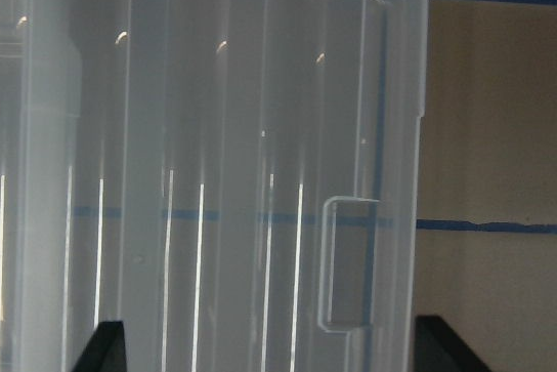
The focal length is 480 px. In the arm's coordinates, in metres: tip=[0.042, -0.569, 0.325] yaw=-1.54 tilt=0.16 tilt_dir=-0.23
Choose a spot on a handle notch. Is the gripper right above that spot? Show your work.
Handle notch: at (347, 265)
Spot straight below the gripper: (231, 228)
Error right in the picture ≈ 0.120 m
Error up in the picture ≈ -0.042 m
Picture right, in the arm's axes = (cos(yaw), sin(yaw)) = (cos(-1.54), sin(-1.54)) = (0.031, -1.000)
Picture up, in the arm's axes = (-sin(yaw), cos(yaw)) = (1.000, 0.031)
Move = error right × picture right + error up × picture up = 0.120 × (0.031, -1.000) + (-0.042) × (1.000, 0.031) = (-0.038, -0.121) m
Target = tip + move = (0.042, -0.569) + (-0.038, -0.121) = (0.004, -0.690) m
Length of the move = √((-0.038)² + (-0.121)²) = 0.127 m
Lined up (within 0.02 m)? 0.127 ≥ 0.02, so no
